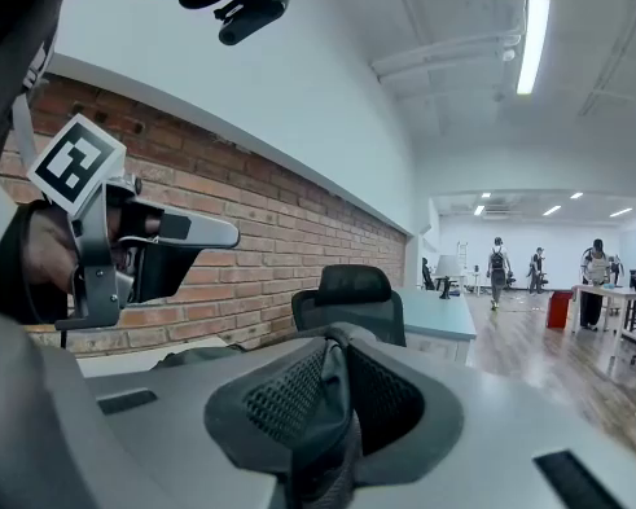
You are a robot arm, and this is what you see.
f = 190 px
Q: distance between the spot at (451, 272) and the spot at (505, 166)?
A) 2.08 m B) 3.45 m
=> A
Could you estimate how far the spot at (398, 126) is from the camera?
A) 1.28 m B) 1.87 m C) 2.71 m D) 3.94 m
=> B
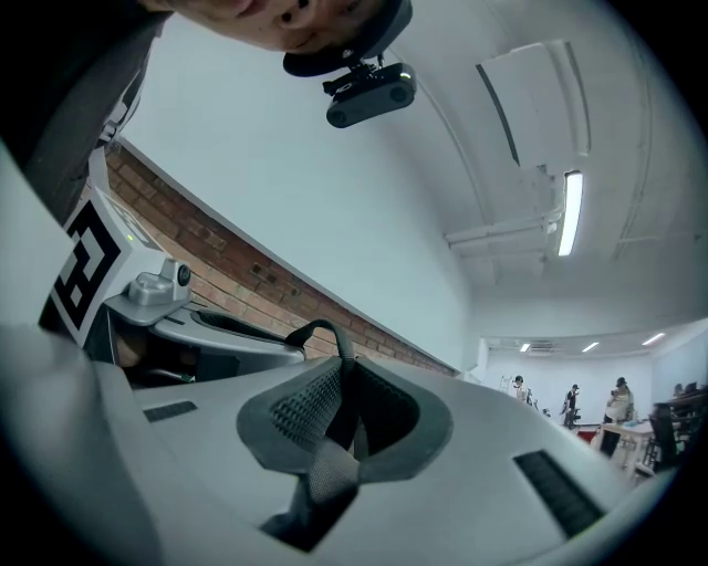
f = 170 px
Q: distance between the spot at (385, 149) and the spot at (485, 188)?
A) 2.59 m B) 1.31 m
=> B
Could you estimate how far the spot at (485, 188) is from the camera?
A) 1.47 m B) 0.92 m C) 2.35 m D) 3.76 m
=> A
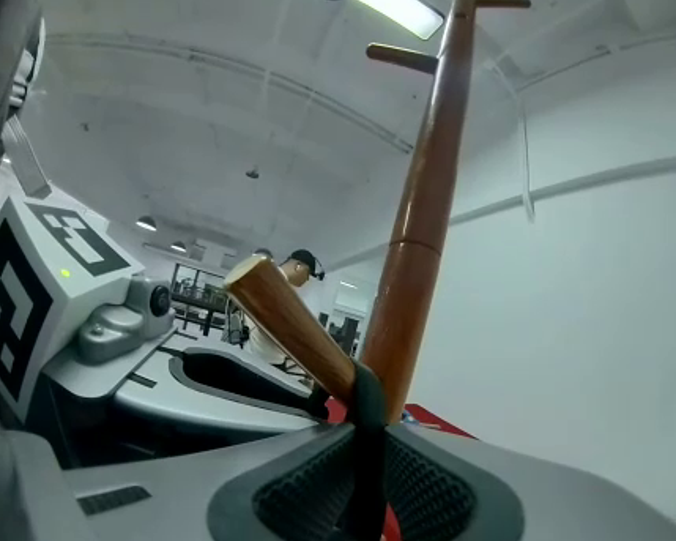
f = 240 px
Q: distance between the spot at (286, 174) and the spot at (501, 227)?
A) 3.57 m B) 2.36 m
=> A
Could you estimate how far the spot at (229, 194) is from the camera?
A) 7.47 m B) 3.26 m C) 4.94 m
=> C
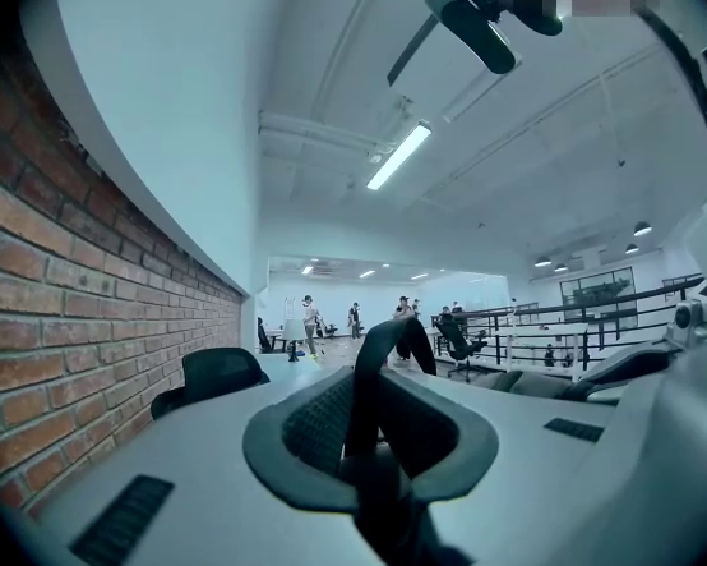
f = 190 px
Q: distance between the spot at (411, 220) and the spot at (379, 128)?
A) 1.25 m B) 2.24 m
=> B
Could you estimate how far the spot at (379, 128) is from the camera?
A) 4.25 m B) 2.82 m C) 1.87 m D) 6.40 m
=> C
